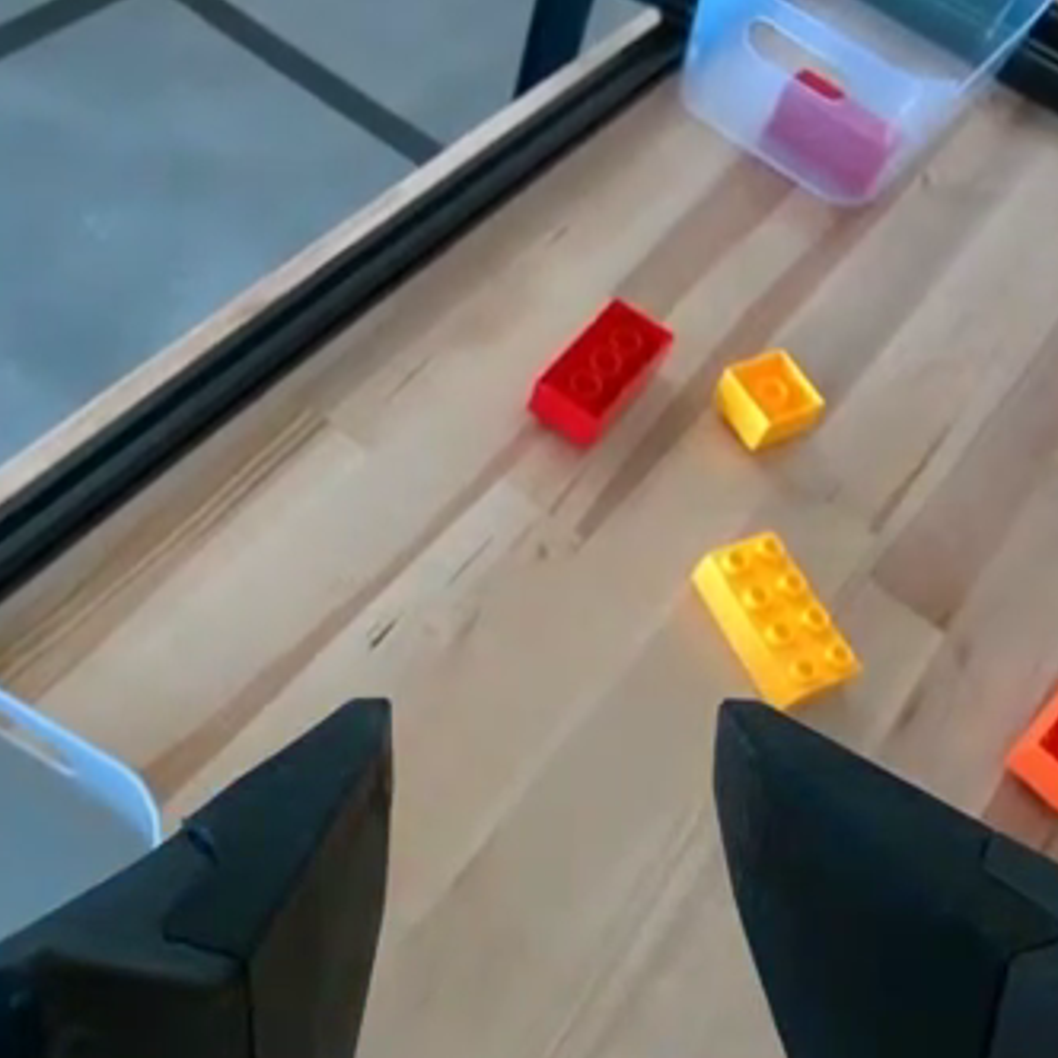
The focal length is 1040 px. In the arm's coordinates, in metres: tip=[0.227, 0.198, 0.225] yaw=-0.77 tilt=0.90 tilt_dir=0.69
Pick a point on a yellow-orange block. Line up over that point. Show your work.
Yellow-orange block: pixel (798, 658)
Spot straight below the gripper: (406, 1045)
Gap right in the image: about 0.138 m
Gap up in the image: about 0.130 m
Image right, in the arm's axes = (cos(yaw), sin(yaw)) = (cos(-0.77), sin(-0.77)) = (0.718, -0.696)
Image up, in the arm's axes = (-sin(yaw), cos(yaw)) = (0.696, 0.718)
Move = gap right * image right + gap up * image up = 0.138 * (0.718, -0.696) + 0.130 * (0.696, 0.718) = (0.190, -0.003) m
New position = tip + move = (0.227, 0.198) + (0.190, -0.003) = (0.417, 0.195) m
Distance to move = sqrt(0.190^2 + (-0.003)^2) = 0.190 m
Lined up to begin with (within 0.02 m)? 0.190 >= 0.02, so no
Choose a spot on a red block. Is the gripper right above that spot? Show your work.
Red block: pixel (591, 377)
Spot straight below the gripper: (406, 1045)
Gap right in the image: about 0.067 m
Gap up in the image: about 0.251 m
Image right, in the arm's axes = (cos(yaw), sin(yaw)) = (cos(-0.77), sin(-0.77)) = (0.718, -0.696)
Image up, in the arm's axes = (-sin(yaw), cos(yaw)) = (0.696, 0.718)
Move = gap right * image right + gap up * image up = 0.067 * (0.718, -0.696) + 0.251 * (0.696, 0.718) = (0.223, 0.134) m
New position = tip + move = (0.227, 0.198) + (0.223, 0.134) = (0.450, 0.332) m
Distance to move = sqrt(0.223^2 + 0.134^2) = 0.260 m
Lined up (within 0.02 m)? 0.260 >= 0.02, so no
